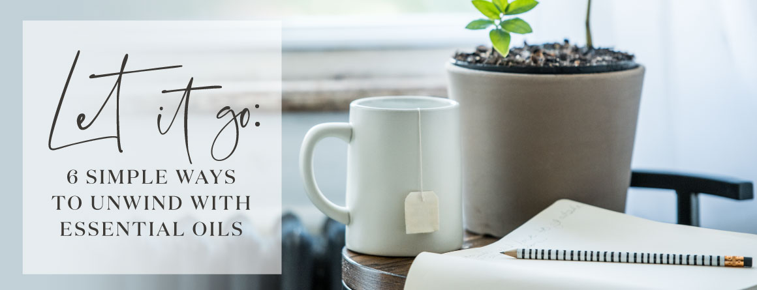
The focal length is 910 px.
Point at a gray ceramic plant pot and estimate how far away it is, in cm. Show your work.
Position in the image: (543, 142)
Endpoints: (463, 165), (637, 115)
Size in pixels = √((637 - 463)² + (165 - 115)²) = 181 px
Real size ≈ 13.8 cm
Depth = focal length × real size / size in pixels = 910 × 13.8 / 181 = 69.4 cm
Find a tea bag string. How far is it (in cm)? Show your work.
Position in the image: (420, 153)
Endpoints: (419, 108), (423, 201)
Size in pixels = √((423 - 419)² + (201 - 108)²) = 93 px
Real size ≈ 6.5 cm
Depth = focal length × real size / size in pixels = 910 × 6.5 / 93 = 63.6 cm
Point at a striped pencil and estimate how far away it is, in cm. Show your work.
Position in the image: (629, 257)
Endpoints: (502, 253), (749, 262)
Size in pixels = √((749 - 502)² + (262 - 253)²) = 247 px
Real size ≈ 16.1 cm
Depth = focal length × real size / size in pixels = 910 × 16.1 / 247 = 59.3 cm
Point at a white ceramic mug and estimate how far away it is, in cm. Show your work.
Position in the image: (393, 172)
Endpoints: (391, 255), (397, 96)
Size in pixels = √((397 - 391)² + (255 - 96)²) = 159 px
Real size ≈ 11.2 cm
Depth = focal length × real size / size in pixels = 910 × 11.2 / 159 = 64.1 cm
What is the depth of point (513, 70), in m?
0.674
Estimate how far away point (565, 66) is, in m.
0.667
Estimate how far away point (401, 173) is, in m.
0.630
